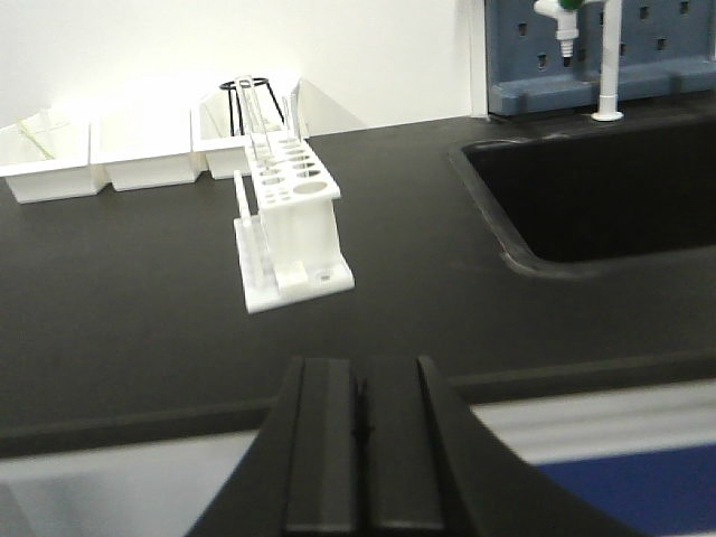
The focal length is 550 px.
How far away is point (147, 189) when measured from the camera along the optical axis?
34.36 inches

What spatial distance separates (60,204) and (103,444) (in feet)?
1.90

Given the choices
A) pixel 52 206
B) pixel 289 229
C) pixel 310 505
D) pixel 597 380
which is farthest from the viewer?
pixel 52 206

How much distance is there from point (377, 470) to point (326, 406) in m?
0.02

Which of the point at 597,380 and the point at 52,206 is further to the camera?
the point at 52,206

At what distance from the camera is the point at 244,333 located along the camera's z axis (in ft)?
1.52

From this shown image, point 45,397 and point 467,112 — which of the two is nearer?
point 45,397

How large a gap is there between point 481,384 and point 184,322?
10.47 inches

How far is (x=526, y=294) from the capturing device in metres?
0.47

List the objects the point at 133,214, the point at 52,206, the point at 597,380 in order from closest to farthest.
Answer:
the point at 597,380, the point at 133,214, the point at 52,206

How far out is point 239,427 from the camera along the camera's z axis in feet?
1.28

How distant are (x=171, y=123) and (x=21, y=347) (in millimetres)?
637

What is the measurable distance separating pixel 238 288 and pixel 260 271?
0.100 feet

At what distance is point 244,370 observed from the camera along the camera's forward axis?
1.378 feet

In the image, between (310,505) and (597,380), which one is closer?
(310,505)

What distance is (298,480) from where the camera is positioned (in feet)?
0.27

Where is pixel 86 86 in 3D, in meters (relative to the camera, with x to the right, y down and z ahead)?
(-0.497, -0.299, 1.021)

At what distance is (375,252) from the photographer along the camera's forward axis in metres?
0.57

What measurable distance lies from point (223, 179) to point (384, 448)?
0.82m

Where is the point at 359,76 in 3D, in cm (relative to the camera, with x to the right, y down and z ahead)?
(0.2, -31.8, 101.8)

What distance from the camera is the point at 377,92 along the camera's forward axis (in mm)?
1030

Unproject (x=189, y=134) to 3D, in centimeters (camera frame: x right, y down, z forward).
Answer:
(-25.7, -17.5, 84.4)

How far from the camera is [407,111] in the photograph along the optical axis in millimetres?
1045
